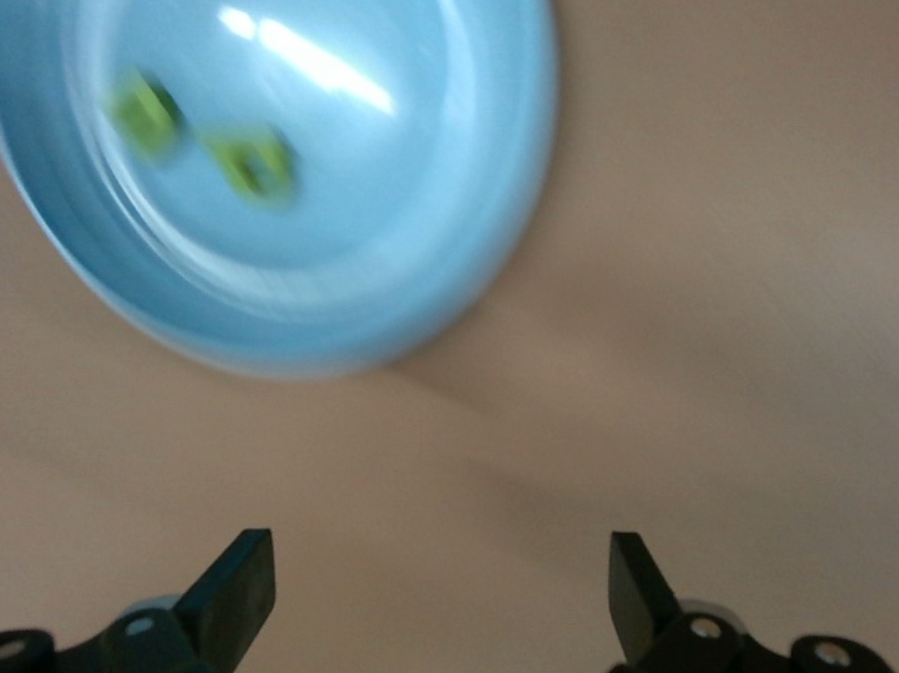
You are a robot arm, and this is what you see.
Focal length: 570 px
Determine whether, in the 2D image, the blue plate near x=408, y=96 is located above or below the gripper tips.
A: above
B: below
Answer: A: above
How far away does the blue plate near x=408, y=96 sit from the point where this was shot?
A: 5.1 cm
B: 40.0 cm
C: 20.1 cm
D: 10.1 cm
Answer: C: 20.1 cm
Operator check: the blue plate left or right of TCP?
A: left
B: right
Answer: A: left
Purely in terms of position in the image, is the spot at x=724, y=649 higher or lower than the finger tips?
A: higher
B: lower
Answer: B: lower
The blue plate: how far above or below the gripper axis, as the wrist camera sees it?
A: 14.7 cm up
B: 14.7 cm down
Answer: A: 14.7 cm up
